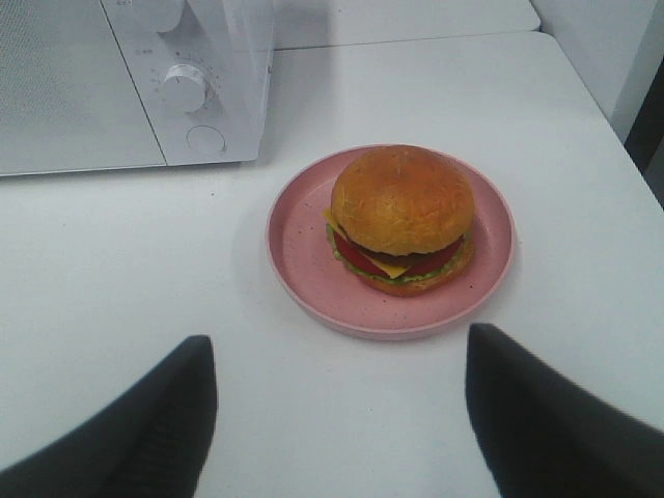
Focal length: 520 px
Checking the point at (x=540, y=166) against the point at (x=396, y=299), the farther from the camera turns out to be the point at (x=540, y=166).
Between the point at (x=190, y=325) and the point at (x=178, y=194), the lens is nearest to the point at (x=190, y=325).
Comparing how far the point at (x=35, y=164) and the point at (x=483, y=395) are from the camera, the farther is the point at (x=35, y=164).
